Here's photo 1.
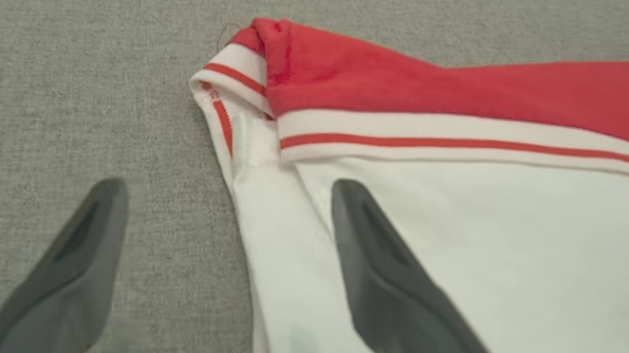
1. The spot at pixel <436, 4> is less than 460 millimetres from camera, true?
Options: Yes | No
Yes
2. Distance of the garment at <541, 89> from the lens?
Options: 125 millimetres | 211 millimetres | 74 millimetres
211 millimetres
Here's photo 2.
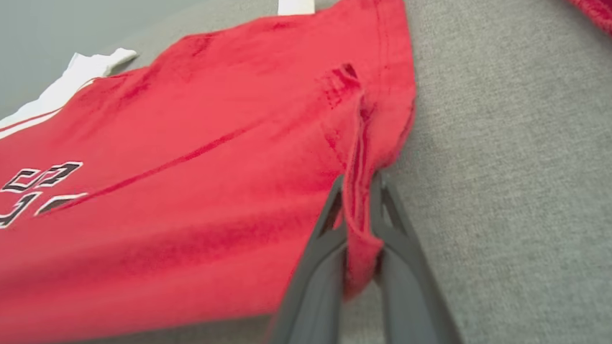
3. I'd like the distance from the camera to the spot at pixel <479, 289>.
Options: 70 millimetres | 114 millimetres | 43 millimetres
114 millimetres
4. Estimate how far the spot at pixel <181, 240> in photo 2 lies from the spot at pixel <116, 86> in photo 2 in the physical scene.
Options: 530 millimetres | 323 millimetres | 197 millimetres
197 millimetres
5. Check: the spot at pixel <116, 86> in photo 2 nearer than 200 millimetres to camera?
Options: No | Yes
No
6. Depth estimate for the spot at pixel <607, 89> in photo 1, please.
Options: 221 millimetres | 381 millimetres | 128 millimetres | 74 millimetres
221 millimetres
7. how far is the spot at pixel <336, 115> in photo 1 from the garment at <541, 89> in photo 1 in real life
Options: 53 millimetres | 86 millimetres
86 millimetres
